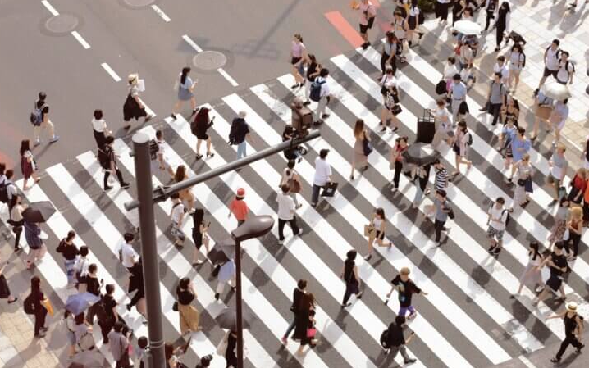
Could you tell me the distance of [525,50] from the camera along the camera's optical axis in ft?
105

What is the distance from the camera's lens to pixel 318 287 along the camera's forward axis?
1005 inches

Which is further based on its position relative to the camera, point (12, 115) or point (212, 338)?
point (12, 115)

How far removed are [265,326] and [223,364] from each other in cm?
117

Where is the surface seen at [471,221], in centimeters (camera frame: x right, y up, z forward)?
(375, -80, 2706)

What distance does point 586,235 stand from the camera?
26.7m

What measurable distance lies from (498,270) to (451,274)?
0.97 m

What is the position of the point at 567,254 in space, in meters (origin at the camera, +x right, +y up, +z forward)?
(5.56, -1.44, 26.01)

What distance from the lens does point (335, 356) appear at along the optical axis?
24098 mm

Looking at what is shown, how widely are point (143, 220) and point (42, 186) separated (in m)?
13.8

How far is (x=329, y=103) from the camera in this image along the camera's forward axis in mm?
30213

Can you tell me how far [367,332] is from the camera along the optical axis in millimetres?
24610

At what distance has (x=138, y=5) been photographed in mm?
33017

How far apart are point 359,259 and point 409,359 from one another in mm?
2952

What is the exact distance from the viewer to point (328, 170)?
26.8 meters

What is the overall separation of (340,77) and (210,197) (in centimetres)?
522

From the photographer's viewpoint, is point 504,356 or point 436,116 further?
point 436,116

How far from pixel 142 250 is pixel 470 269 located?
12.3 metres

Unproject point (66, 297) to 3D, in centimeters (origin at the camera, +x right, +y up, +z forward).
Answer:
(-454, -226, 2518)

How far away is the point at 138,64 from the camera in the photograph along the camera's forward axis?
31077mm
